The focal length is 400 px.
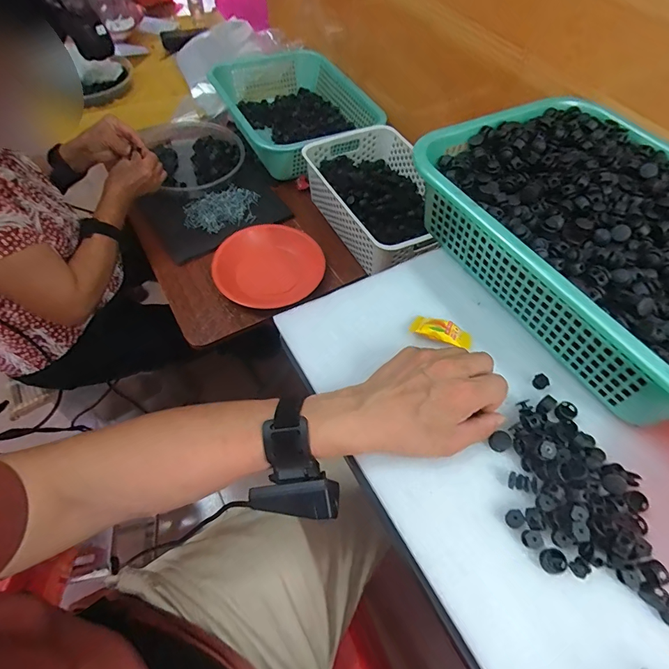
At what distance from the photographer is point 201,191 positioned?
2.701 feet

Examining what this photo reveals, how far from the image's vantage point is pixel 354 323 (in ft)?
1.457

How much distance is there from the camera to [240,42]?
1104 mm

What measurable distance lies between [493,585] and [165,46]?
1.624 m

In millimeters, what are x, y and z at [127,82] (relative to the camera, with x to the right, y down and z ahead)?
(-551, -673, 1084)

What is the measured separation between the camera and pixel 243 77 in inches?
40.92

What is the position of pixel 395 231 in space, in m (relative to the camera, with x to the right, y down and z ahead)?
(0.112, -0.188, 0.737)

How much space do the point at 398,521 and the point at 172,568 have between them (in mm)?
280

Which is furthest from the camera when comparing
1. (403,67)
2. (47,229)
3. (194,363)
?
(403,67)

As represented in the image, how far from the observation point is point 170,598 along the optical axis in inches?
16.17

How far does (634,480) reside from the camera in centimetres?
33.3

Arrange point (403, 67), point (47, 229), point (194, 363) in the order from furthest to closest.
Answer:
point (403, 67), point (194, 363), point (47, 229)

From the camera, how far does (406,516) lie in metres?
0.321

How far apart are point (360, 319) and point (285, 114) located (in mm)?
815

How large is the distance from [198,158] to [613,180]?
2.673 ft

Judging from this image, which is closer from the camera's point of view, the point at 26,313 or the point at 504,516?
the point at 504,516

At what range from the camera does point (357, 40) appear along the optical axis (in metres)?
1.060

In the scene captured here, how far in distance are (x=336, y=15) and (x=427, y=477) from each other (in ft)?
4.089

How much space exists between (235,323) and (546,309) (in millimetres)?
481

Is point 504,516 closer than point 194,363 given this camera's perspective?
Yes

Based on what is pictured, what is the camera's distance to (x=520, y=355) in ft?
1.354

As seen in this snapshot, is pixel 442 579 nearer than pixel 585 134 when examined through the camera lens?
Yes

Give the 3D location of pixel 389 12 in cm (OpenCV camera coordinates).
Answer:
(14.1, -83.0, 103.6)
